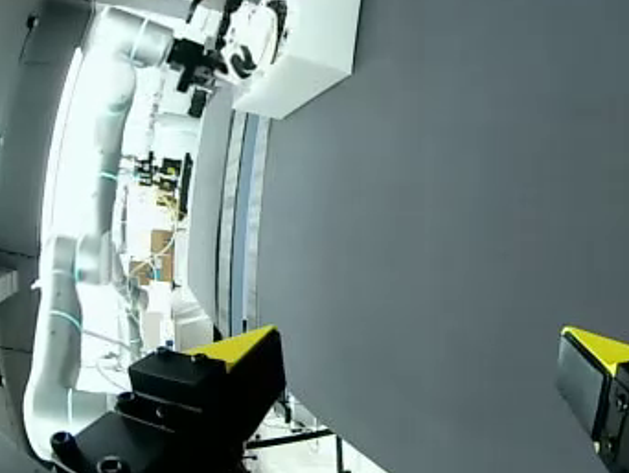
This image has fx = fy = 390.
Depth to the spot at column 260, row 65, please. Write numbers in words.
Seven hundred five millimetres.

Which is nearest the camera out of the spot at column 366, row 216 and the spot at column 517, row 321?
The spot at column 517, row 321.

What's the range from the camera to the spot at column 245, row 107? Write numbers in words.
Nine hundred thirteen millimetres.

Between the spot at column 194, row 157 and the spot at column 339, row 254, how far is it? Write numbers in words.
Three thousand eight hundred thirteen millimetres.

